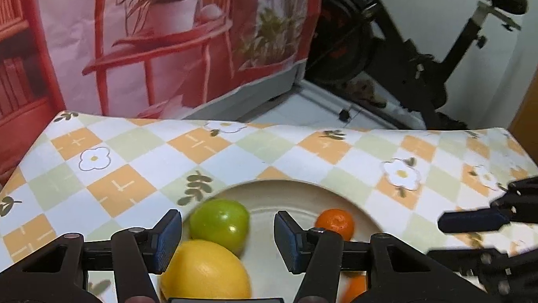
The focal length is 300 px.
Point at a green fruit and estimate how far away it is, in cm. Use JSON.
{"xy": [222, 221], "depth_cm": 21.9}
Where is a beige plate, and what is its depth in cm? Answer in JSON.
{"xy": [263, 198], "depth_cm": 27.1}
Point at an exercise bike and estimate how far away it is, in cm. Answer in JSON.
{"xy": [344, 47], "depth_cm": 119.2}
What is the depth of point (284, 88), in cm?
129.3
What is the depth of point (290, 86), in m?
1.34
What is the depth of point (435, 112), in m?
1.03
